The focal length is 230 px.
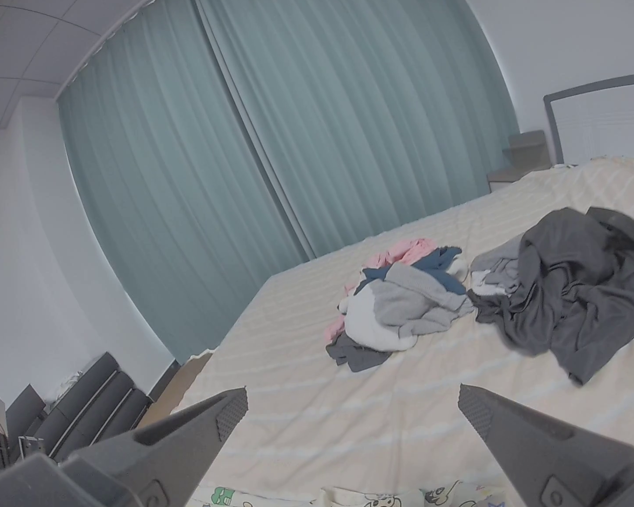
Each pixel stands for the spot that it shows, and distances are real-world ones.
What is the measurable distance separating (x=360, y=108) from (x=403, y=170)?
45.5 cm

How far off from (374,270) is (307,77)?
4.286 feet

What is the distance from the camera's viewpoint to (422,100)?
3.875 ft

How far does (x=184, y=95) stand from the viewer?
1.26m

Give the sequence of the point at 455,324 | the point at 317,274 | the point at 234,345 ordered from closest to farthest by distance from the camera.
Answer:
the point at 455,324 → the point at 234,345 → the point at 317,274

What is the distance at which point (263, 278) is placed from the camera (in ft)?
5.29

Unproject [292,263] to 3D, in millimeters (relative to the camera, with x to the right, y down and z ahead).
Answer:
(-166, 68, 1545)

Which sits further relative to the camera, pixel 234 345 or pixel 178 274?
pixel 178 274

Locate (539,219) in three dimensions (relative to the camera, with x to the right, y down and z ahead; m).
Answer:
(0.724, -0.134, 0.539)

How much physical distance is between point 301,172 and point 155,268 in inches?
53.45

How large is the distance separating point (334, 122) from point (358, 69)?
370 millimetres

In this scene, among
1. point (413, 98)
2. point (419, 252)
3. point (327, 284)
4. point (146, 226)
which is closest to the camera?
point (419, 252)

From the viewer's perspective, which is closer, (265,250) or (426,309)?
(426,309)

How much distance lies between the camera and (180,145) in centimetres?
136.6

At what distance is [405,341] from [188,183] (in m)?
1.61

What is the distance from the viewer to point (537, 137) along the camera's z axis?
957mm

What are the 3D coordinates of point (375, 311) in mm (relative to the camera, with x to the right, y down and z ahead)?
(111, 110, 417)

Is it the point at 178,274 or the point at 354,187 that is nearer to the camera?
the point at 354,187

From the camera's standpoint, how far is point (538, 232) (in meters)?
0.28

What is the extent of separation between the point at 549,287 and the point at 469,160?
4.504ft

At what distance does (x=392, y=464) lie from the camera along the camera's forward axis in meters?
0.20

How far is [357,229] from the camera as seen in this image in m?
1.44

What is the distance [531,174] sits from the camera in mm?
912
